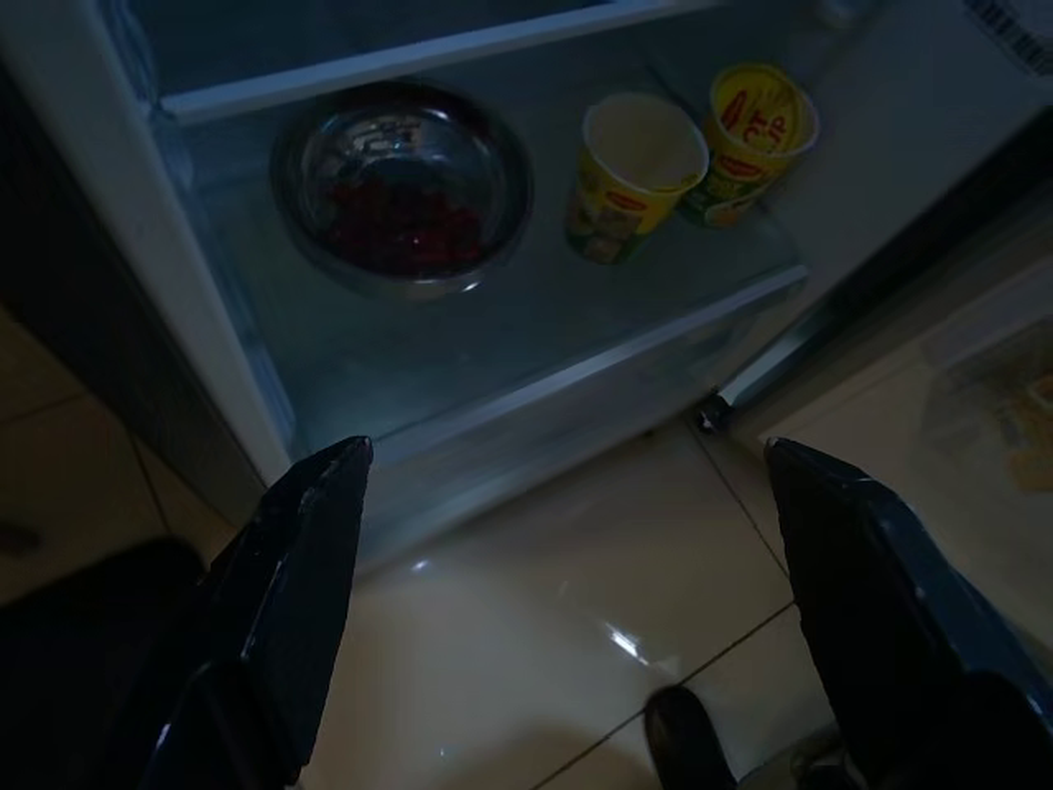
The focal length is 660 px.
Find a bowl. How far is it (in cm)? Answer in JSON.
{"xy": [400, 181], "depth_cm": 46.9}
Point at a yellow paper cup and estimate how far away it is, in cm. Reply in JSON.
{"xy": [645, 155], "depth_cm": 48.4}
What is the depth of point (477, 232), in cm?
47.5
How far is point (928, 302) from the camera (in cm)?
49.0
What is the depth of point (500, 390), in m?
0.47
